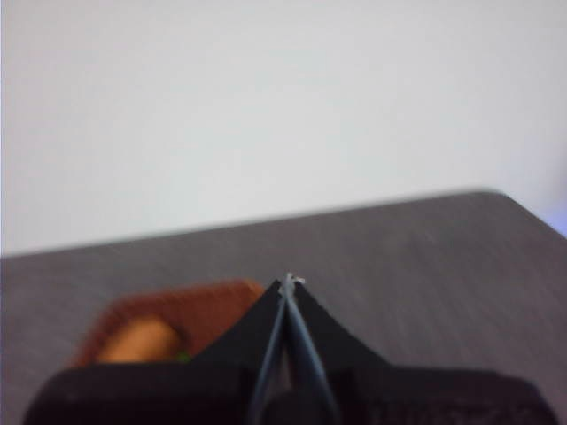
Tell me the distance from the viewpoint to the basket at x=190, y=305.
0.485 meters.
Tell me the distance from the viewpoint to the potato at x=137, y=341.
0.409 meters.
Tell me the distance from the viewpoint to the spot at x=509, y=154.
0.728 meters.
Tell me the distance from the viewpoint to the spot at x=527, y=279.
0.522 meters.
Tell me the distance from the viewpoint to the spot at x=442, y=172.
0.745 meters.
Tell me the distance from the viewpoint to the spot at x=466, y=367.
0.413 meters.
